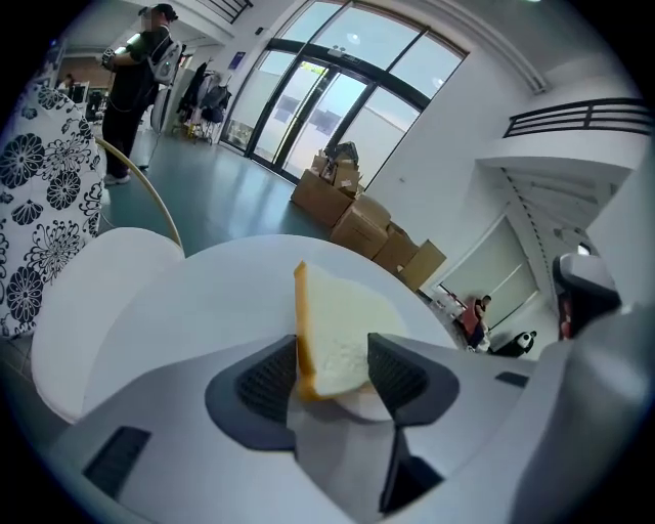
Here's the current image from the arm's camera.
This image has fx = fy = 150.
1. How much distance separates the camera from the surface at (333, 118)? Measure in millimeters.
2213 mm
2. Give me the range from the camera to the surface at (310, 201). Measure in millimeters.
2168 mm
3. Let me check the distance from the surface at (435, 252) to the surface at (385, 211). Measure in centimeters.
139.5 cm
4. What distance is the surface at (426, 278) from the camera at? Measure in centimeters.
279.9 cm
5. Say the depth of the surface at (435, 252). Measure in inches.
101.7 in
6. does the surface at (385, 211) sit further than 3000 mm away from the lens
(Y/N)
N
